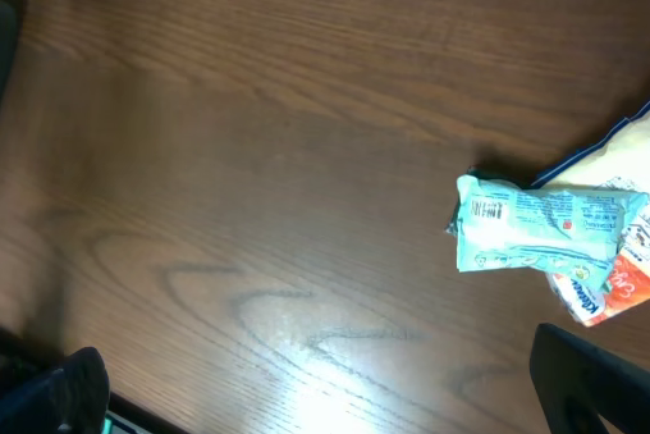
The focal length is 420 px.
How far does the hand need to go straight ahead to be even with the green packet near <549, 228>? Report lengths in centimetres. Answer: around 20.6 centimetres
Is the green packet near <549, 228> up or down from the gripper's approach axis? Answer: down
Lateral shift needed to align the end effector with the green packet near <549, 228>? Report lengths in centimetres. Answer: right: 18.0 centimetres
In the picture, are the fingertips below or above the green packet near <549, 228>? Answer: below
